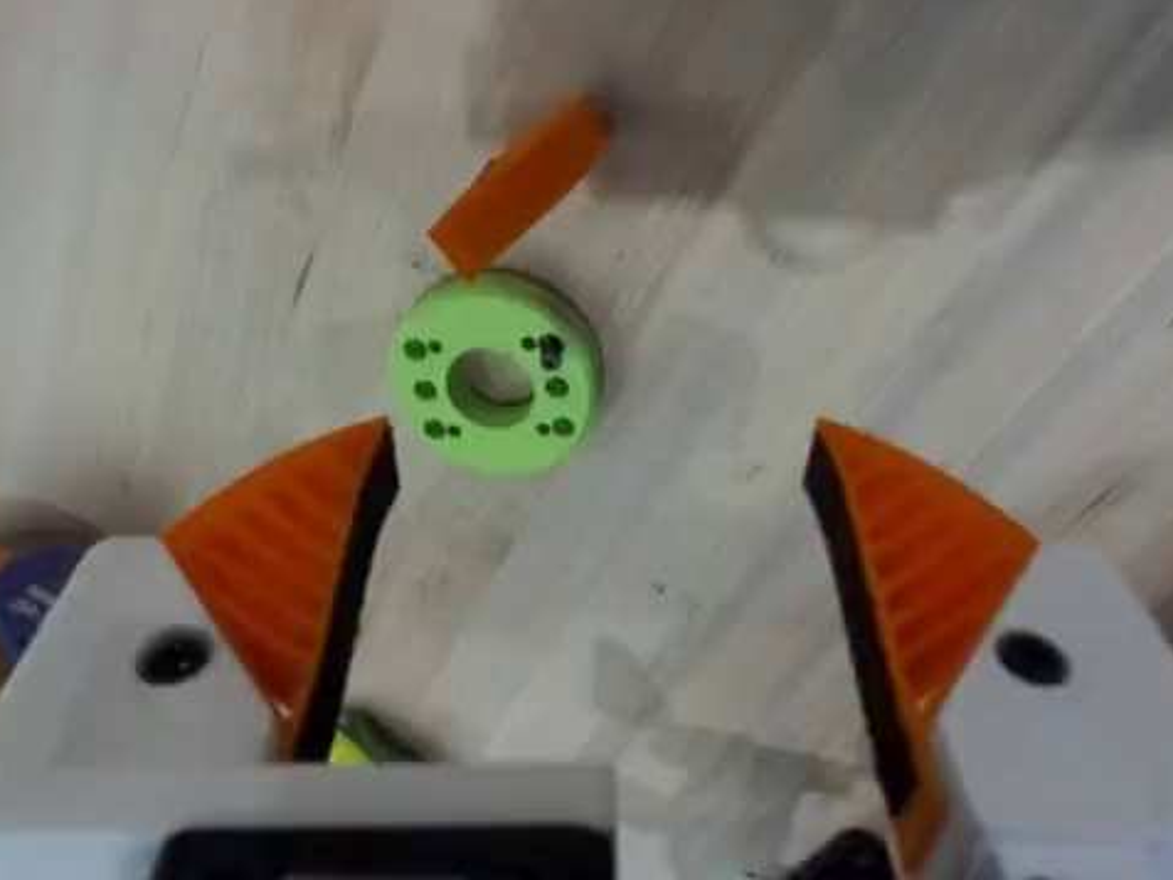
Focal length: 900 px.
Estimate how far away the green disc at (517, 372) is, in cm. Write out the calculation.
Actual size ~ 8.8 cm
Opposite edges: (390, 372), (600, 372)
Size in pixels = 600 - 390 = 210 px
Distance = focal length * actual size / size in pixels = 900 * 8.8 / 210 = 37.7 cm
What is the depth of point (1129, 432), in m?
0.353
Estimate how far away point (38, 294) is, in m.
0.415
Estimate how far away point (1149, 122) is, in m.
0.297
